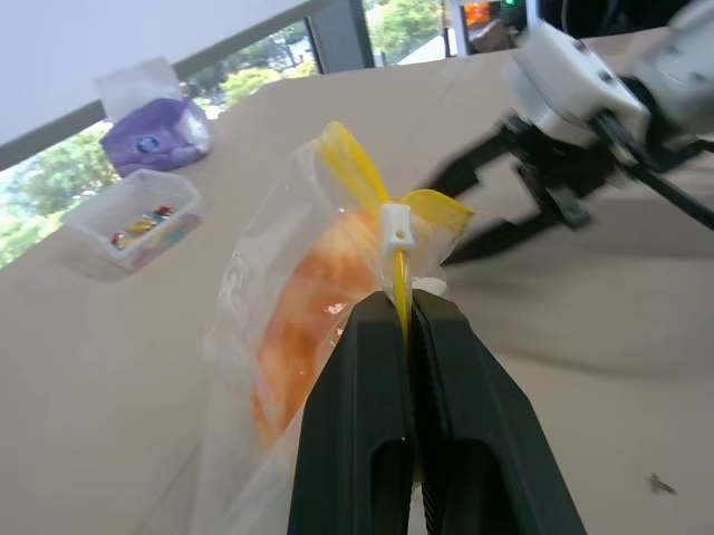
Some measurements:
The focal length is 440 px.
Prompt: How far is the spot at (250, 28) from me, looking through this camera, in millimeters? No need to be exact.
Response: 814 mm.

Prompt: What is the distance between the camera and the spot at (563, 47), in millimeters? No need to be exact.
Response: 178 mm.

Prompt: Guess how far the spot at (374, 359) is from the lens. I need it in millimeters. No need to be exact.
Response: 69 mm.

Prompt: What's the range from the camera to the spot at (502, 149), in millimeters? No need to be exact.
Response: 233 mm.

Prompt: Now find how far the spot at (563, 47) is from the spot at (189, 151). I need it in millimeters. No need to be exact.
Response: 468 mm.

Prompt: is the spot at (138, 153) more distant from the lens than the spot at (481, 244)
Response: Yep.

